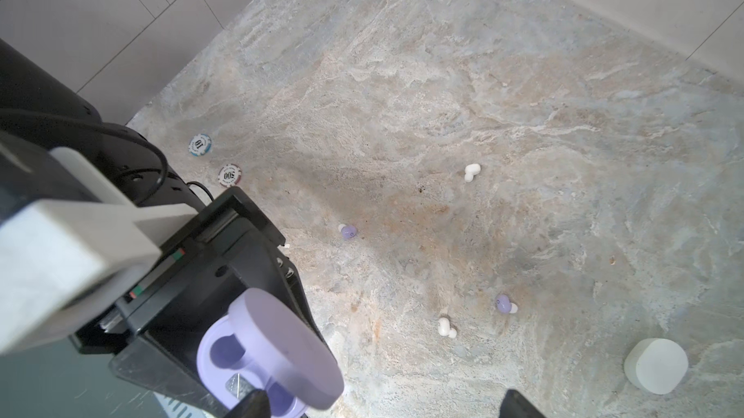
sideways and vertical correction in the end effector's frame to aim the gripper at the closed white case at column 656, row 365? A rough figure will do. Go 12 inches right and 6 inches down.
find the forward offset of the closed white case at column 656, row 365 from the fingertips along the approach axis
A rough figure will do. It's 6 inches.
